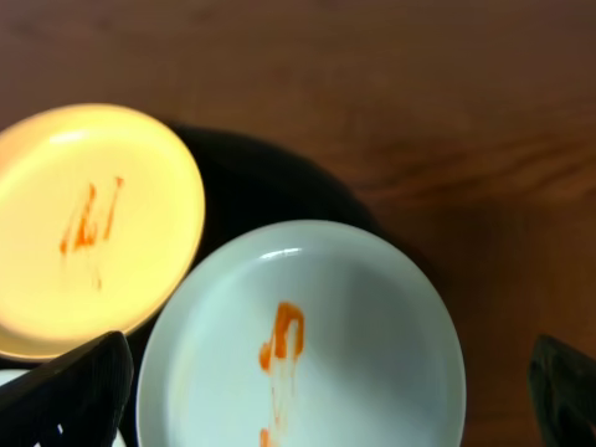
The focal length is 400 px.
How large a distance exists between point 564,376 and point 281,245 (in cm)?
20.2

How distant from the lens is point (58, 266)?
0.292 m

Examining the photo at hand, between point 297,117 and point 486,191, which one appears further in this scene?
point 297,117

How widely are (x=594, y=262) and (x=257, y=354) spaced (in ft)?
0.780

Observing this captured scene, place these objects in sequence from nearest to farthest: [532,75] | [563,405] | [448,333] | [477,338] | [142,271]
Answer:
[563,405]
[448,333]
[477,338]
[142,271]
[532,75]

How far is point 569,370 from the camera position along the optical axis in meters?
0.077

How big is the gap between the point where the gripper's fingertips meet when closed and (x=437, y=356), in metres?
0.154

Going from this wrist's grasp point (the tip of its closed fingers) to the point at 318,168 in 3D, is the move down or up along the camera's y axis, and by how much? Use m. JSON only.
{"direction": "up", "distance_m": 0.079}

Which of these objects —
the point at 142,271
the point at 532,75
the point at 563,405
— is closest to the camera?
the point at 563,405

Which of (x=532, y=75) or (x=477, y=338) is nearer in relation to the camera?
(x=477, y=338)

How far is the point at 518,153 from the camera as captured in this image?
0.314 m

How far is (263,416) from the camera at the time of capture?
235 millimetres

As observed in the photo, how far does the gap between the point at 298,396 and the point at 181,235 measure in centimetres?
13.4

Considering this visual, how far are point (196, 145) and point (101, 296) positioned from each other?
0.445 feet

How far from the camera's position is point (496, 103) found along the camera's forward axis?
0.341 meters

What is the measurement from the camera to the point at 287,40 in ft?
1.320

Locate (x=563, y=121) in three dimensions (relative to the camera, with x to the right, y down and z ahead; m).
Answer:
(0.225, -0.087, 0.325)

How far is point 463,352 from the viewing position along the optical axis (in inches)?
9.79

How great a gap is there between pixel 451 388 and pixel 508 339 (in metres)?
0.063

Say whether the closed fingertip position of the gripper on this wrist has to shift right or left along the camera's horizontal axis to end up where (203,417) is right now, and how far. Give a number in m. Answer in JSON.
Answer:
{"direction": "left", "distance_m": 0.061}

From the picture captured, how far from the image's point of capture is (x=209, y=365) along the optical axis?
0.825 feet

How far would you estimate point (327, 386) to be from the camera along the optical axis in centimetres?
23.7

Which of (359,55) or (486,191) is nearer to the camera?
(486,191)

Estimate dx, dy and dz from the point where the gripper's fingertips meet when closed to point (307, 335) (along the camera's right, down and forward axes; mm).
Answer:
(0, 35, 155)

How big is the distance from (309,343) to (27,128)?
0.264 m

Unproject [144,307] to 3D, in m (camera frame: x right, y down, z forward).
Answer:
(-0.101, 0.055, 0.272)

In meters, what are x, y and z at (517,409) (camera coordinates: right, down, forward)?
(0.130, 0.111, 0.230)
